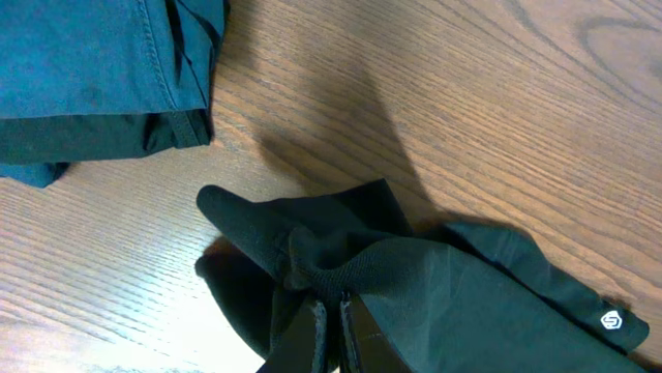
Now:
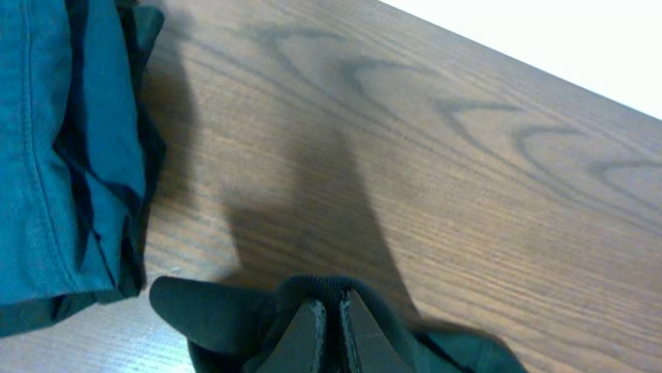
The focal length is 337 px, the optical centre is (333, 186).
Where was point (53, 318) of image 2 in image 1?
[144, 147]
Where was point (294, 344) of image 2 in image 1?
on the gripper
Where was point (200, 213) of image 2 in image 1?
[261, 76]
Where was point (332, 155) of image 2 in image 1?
[389, 30]
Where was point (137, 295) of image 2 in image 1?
[208, 144]
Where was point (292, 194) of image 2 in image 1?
[348, 65]
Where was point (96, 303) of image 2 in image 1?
[174, 147]
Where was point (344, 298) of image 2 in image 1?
on the gripper
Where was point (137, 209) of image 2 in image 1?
[217, 47]
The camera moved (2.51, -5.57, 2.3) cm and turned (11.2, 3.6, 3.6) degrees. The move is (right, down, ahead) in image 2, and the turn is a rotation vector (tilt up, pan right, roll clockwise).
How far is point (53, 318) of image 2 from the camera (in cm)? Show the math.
Same point in image 1: (144, 147)
Lens distortion: small
With the camera's turn undone = (144, 147) rotated by (-11.2, -3.6, -3.6) degrees = (115, 226)
Parallax in y = 226 − 318 = -92 px
Pixels from centre = 226 − 186 = 40 px
Depth = (focal length × move down − pixels from centre × move ahead) ÷ parallax = (337 × (-5.57) − 40 × 2.3) ÷ (-92) = (-1877.09 − 92) ÷ (-92) = -1969.09 ÷ (-92) = 21.4 cm
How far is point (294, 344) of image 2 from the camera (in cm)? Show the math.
Same point in image 1: it moves with the camera, so can't triangulate
Depth by eye ≈ 6.3 cm
